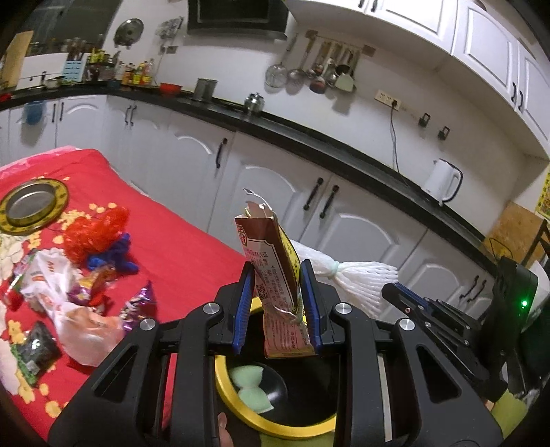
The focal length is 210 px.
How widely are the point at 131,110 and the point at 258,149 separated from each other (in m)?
0.913

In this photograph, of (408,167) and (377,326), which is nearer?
(377,326)

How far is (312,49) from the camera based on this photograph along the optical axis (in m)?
0.973

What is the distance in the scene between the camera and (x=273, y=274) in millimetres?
107

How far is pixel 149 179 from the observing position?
1032mm

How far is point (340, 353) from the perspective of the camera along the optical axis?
0.064m

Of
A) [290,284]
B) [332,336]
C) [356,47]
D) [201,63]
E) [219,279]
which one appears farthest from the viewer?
[201,63]

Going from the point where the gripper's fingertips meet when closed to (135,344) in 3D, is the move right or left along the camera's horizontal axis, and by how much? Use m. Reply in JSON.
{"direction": "left", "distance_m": 0.049}

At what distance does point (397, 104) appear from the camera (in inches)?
36.17

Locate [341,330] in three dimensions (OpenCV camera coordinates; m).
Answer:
(0.026, 0.043, 0.070)

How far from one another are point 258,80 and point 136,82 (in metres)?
1.134

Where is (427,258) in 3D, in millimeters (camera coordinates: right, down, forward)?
(560, 146, 623)

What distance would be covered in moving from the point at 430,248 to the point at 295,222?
1.720 feet

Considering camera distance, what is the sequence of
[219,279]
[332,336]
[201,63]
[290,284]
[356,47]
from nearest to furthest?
[332,336]
[290,284]
[219,279]
[356,47]
[201,63]

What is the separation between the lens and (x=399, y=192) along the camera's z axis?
23.11 inches

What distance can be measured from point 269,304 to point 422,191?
1.141 m

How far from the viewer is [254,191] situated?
80.3cm

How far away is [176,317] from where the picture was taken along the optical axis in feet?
0.715

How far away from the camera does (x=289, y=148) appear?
684mm

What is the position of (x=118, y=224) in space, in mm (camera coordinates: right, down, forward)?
(-187, 6, 203)

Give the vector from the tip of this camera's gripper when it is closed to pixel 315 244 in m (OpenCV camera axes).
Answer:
(0.153, 0.062, 0.648)

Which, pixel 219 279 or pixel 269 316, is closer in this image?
pixel 269 316

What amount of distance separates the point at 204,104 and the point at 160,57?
1.242m

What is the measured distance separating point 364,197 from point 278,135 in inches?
13.92

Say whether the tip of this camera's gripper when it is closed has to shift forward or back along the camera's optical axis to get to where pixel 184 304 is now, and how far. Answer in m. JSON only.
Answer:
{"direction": "forward", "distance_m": 0.109}

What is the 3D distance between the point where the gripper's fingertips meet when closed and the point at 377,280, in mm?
135

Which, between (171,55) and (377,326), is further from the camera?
(171,55)
